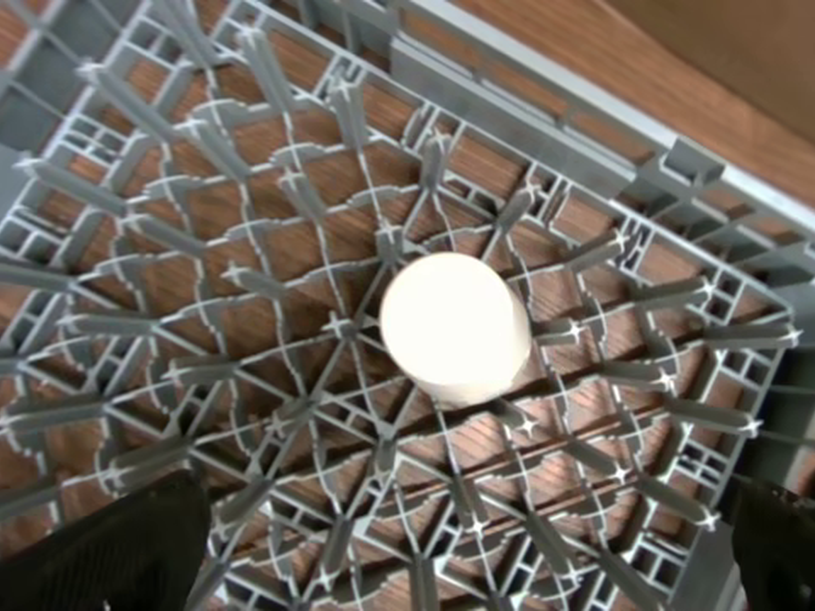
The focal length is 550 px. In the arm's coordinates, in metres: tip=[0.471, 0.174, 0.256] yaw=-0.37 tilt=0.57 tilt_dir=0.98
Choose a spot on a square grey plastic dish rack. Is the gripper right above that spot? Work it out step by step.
Square grey plastic dish rack: pixel (197, 184)
Going straight down, the gripper lands at: (415, 401)
Error right in the image ≈ -0.133 m
Error up in the image ≈ 0.129 m
Image right, in the arm's axes = (cos(yaw), sin(yaw)) = (cos(-0.37), sin(-0.37)) = (0.932, -0.362)
Image up, in the arm's axes = (-sin(yaw), cos(yaw)) = (0.362, 0.932)
Move = error right × image right + error up × image up = -0.133 × (0.932, -0.362) + 0.129 × (0.362, 0.932) = (-0.077, 0.168) m
Goal = tip + move = (0.471, 0.174) + (-0.077, 0.168) = (0.394, 0.342) m
Length of the move = √((-0.077)² + 0.168²) = 0.185 m
Lined up (within 0.02 m)? 0.185 ≥ 0.02, so no
